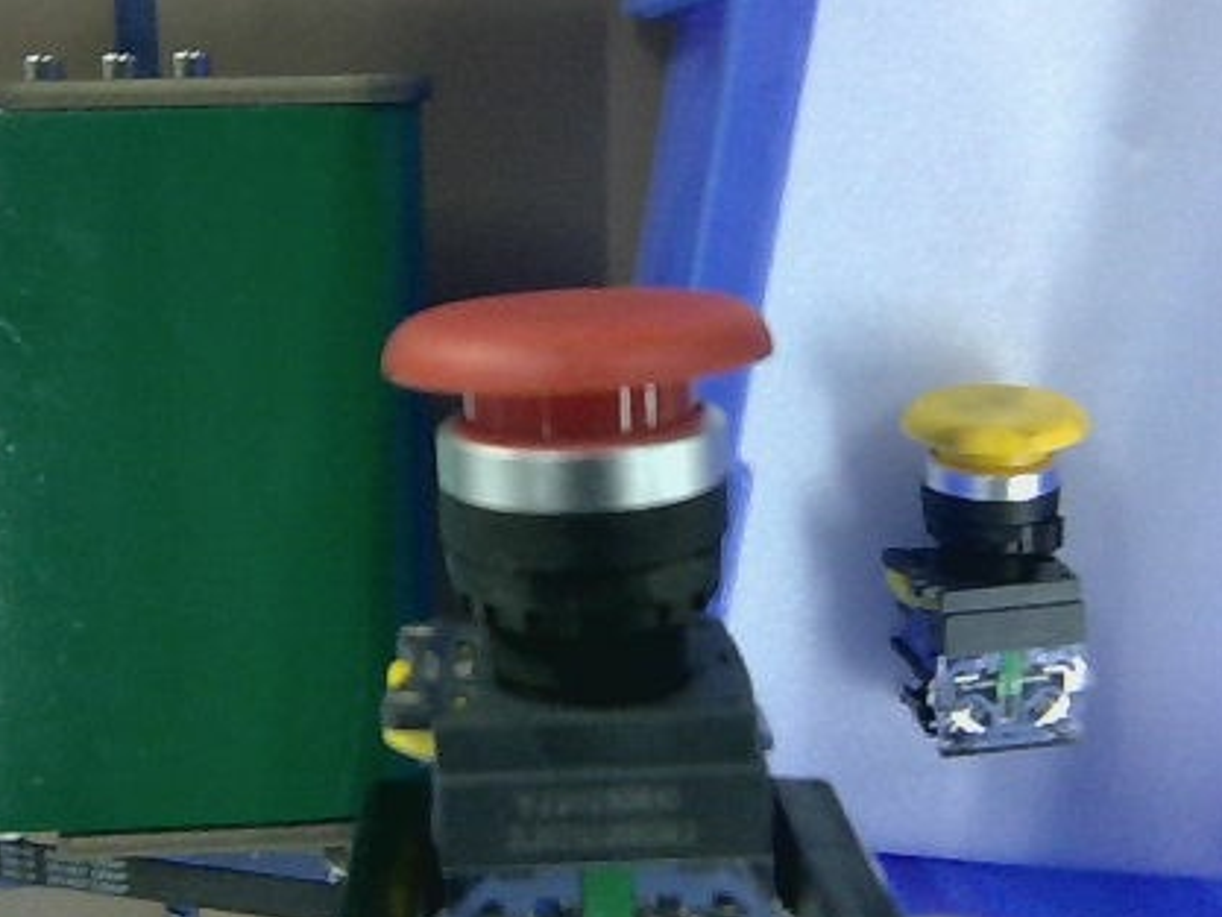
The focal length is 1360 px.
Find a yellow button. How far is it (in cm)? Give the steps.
Location: (1000, 429)
Endpoints: (904, 429), (1088, 429)
Size in the image = 1088 - 904 = 184 px
True size ≈ 3.8 cm
Distance = focal length · true size / size in the image = 1360 · 3.8 / 184 = 28.1 cm
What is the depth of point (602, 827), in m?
0.131
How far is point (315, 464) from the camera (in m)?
0.274
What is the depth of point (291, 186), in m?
0.263
